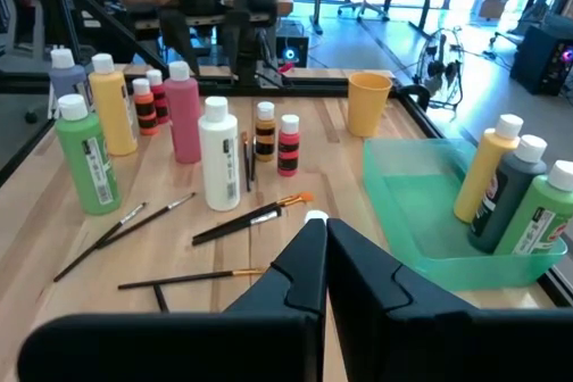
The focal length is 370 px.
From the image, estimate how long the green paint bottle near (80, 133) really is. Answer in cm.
I'd say 16.5 centimetres.
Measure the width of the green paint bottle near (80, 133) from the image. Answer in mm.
About 46 millimetres.
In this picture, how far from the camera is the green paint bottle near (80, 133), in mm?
Looks like 431 millimetres.
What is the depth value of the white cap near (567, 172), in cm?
Close to 36.9 centimetres.
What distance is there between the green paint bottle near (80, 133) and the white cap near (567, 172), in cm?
Just about 53.6 centimetres.
